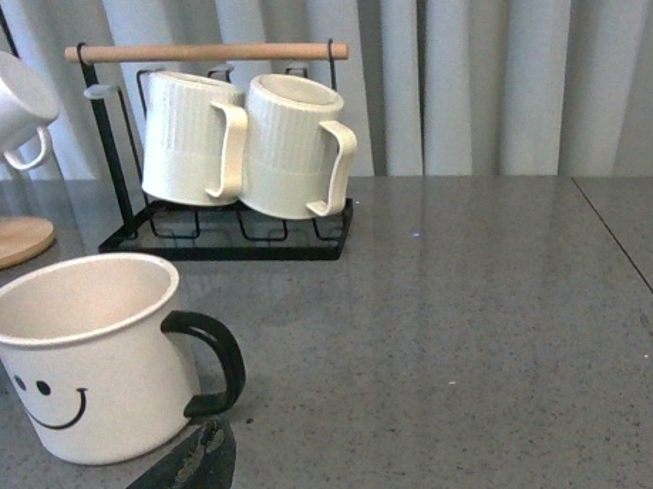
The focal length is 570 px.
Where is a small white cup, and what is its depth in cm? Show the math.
Pixel: (195, 135)
Opposite edges: (192, 205), (198, 77)
Apparent size = sqrt((198 - 192)^2 + (205 - 77)^2) = 128 px
Real size ≈ 10.1 cm
Depth = focal length * real size / apparent size = 570 * 10.1 / 128 = 45.0 cm
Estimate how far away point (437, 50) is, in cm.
66.1
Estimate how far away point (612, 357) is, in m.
0.382
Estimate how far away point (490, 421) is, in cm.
33.0
